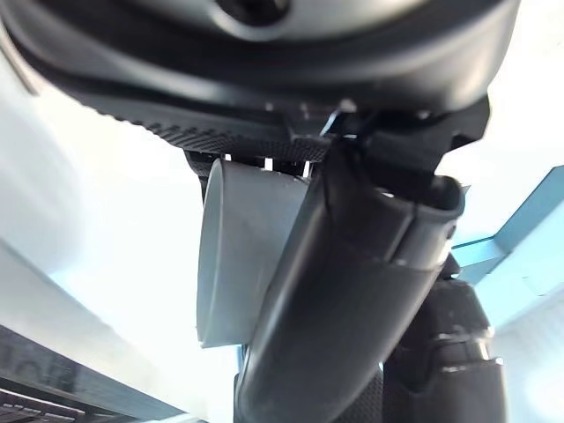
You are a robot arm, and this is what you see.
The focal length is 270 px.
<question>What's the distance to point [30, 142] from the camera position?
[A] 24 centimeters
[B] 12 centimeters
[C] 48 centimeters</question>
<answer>B</answer>
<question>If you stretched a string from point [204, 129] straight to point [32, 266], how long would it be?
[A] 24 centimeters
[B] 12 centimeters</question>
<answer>B</answer>
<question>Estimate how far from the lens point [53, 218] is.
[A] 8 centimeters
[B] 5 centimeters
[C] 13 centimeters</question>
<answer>C</answer>
